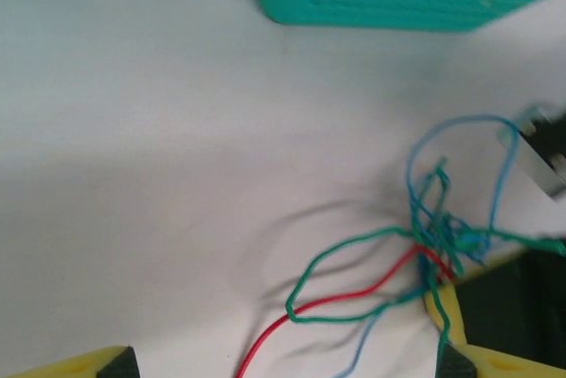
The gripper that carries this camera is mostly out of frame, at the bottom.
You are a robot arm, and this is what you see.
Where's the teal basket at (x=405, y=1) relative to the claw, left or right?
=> right
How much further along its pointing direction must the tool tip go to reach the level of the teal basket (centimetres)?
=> ~20.1 centimeters
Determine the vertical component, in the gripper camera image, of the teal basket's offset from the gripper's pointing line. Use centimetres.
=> up: 8.5 centimeters
